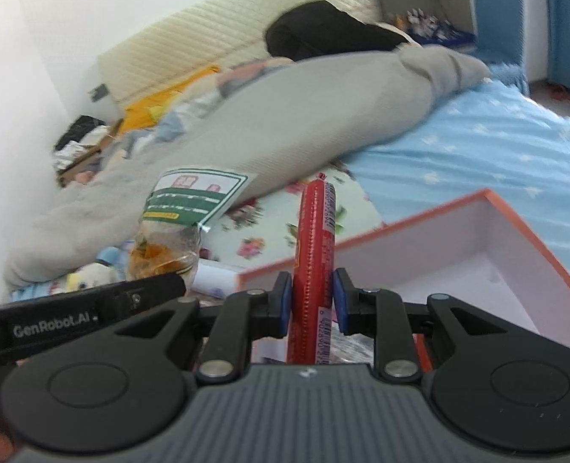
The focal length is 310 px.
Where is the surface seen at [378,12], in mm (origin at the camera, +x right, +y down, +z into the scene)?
(574, -1373, 1572)

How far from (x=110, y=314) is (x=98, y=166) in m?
1.409

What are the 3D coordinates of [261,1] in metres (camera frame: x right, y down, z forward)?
(-0.168, -1.339, 1.492)

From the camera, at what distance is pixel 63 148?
64.74 inches

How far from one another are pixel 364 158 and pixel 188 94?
705 millimetres

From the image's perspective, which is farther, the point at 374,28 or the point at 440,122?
the point at 374,28

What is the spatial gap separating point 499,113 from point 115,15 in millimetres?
2176

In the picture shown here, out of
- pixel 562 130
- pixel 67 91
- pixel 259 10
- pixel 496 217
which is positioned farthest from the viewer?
pixel 67 91

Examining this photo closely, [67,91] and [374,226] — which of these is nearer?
[374,226]

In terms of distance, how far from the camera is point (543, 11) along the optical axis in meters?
1.160

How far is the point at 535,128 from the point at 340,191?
49.4 centimetres

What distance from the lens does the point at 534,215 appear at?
388 mm

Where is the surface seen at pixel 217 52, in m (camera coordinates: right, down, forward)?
(-0.425, -1.063, 1.650)

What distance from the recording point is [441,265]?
40.1 centimetres

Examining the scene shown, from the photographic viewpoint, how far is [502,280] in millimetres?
352

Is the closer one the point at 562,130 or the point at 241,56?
the point at 562,130

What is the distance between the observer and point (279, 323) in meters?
0.097

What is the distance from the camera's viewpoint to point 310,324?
0.418ft

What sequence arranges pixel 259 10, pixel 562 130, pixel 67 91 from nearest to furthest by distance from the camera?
pixel 562 130, pixel 259 10, pixel 67 91

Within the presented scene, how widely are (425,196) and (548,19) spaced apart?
2150 mm

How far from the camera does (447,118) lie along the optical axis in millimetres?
671

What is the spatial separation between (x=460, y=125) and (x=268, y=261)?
542mm

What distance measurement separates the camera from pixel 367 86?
693mm
